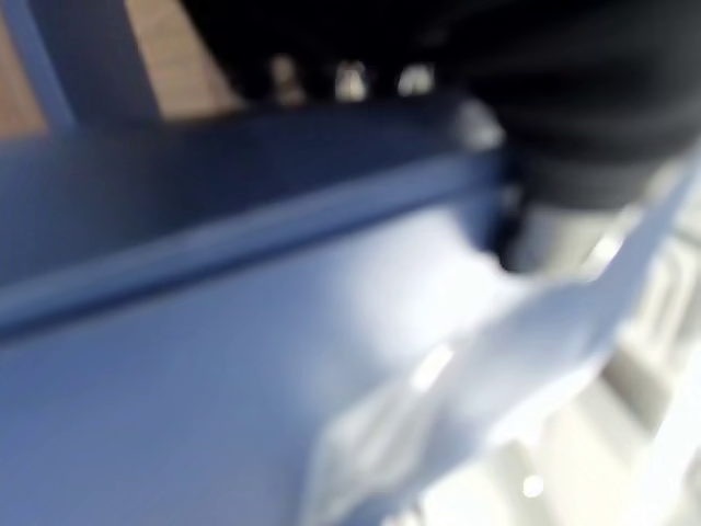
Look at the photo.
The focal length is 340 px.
**Need depth of the spot at (485,418) from the camera.**
15.9cm

**What depth does the camera see the spot at (168,455) at?**
8.7cm

**Quick one: depth of the spot at (25,446)?**
6.7cm

